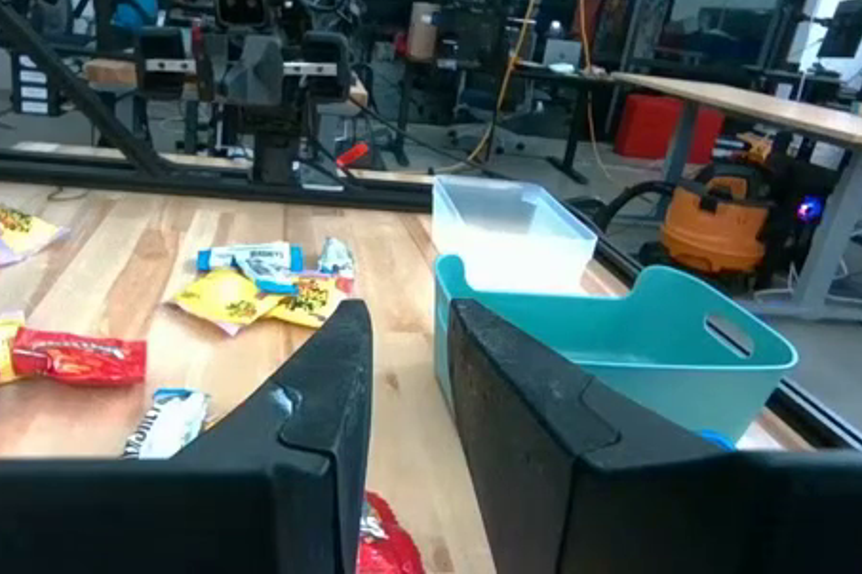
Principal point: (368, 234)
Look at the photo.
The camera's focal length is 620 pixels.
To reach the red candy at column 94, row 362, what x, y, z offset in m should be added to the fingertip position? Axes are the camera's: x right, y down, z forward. (-0.177, 0.062, 0.270)
